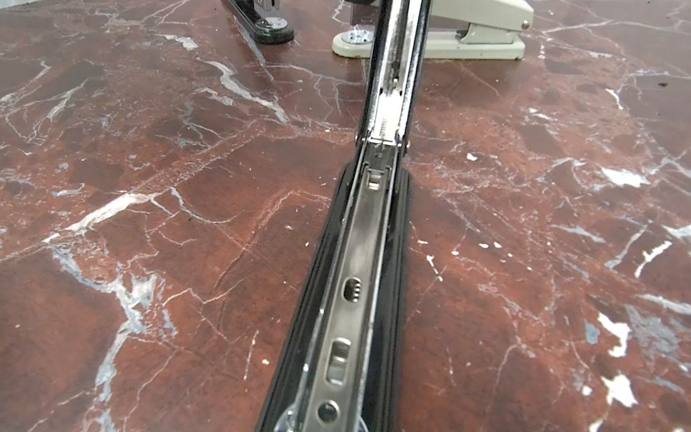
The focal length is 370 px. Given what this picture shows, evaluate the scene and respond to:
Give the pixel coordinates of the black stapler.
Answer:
(349, 305)

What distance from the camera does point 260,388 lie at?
123mm

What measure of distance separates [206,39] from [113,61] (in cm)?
8.2

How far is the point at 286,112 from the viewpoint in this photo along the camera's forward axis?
0.253m

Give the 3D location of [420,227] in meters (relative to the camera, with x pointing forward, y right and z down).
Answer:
(0.182, 0.035, 0.006)

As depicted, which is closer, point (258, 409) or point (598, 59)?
point (258, 409)

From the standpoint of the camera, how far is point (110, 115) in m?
0.243

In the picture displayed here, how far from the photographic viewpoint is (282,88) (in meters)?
0.277

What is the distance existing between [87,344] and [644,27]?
1.601 ft

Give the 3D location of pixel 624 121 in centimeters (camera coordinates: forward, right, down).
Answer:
(25.7, 17.6, -5.5)

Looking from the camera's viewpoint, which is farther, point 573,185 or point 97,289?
point 573,185

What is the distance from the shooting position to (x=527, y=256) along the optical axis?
6.77 inches

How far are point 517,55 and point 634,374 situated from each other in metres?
0.254

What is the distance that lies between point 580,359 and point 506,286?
3.4 cm

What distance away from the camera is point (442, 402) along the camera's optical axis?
125 mm

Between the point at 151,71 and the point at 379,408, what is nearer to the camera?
the point at 379,408

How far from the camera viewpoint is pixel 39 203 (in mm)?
182

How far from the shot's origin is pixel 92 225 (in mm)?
172
